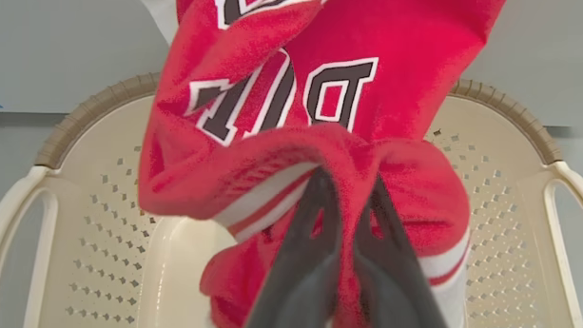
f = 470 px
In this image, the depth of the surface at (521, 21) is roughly 10.1 inches.
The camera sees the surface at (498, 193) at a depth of 11.6 inches.
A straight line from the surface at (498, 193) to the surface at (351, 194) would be 9.6 inches long.
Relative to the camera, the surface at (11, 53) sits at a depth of 11.6 inches.
